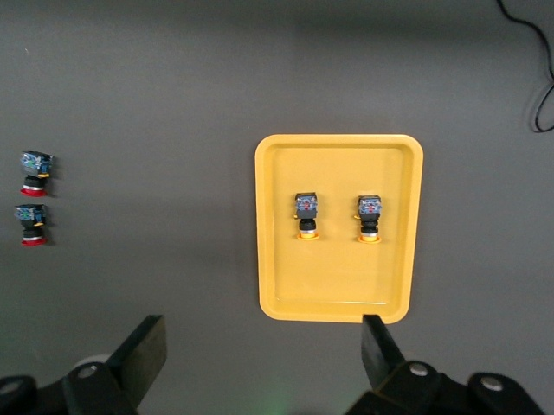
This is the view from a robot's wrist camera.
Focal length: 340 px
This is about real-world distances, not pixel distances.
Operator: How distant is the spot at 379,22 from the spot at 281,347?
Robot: approximately 59.8 cm
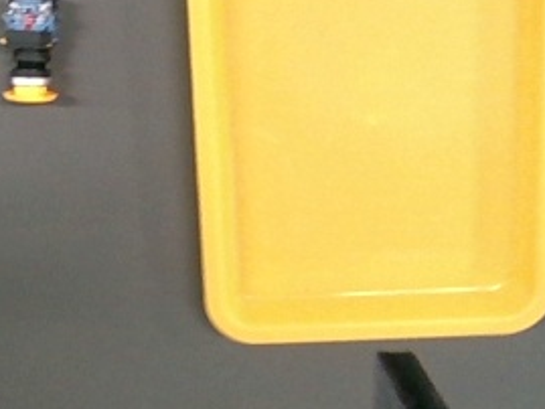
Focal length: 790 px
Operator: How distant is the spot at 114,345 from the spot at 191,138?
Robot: approximately 18.7 cm
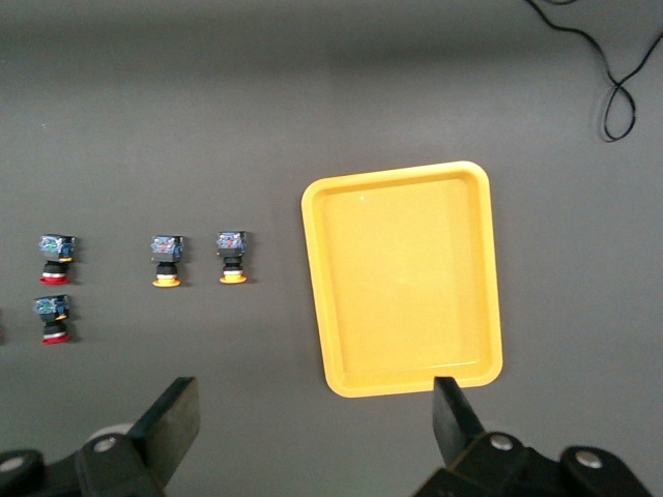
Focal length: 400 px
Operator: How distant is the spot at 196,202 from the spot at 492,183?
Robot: approximately 44.7 cm
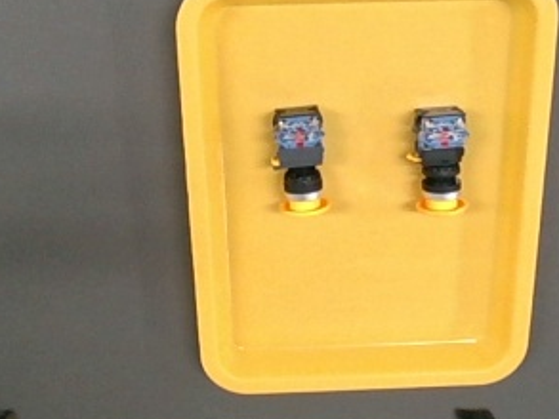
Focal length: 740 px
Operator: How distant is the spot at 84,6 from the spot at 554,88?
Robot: approximately 35.3 cm
